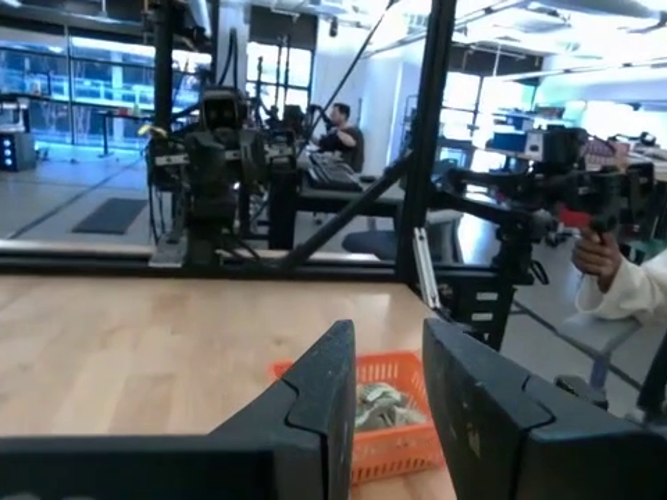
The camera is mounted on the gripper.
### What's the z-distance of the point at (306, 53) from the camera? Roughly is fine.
479 centimeters

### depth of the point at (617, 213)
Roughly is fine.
73 centimeters

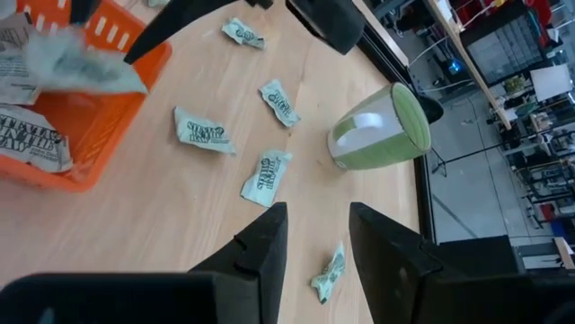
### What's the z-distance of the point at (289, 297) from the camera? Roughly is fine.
26 centimeters

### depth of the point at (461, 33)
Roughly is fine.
208 centimeters

